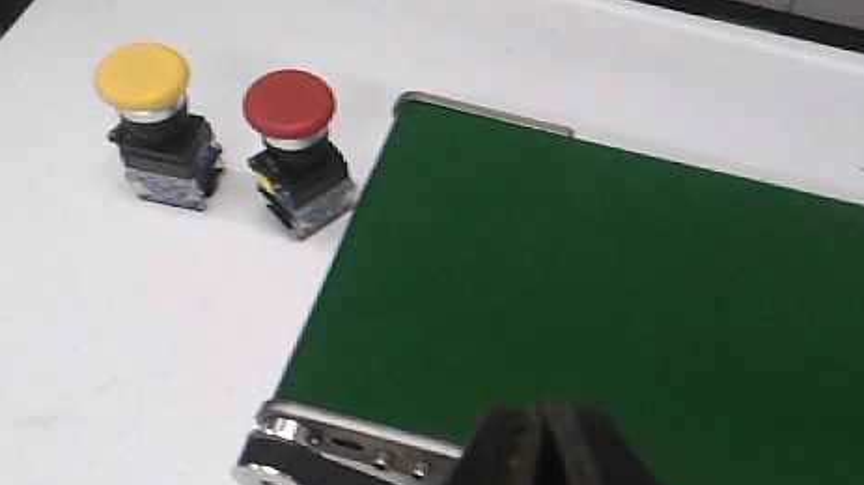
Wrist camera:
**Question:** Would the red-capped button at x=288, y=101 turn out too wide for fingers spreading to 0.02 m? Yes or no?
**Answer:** yes

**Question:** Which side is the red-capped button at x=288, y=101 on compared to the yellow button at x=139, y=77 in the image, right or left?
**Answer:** right

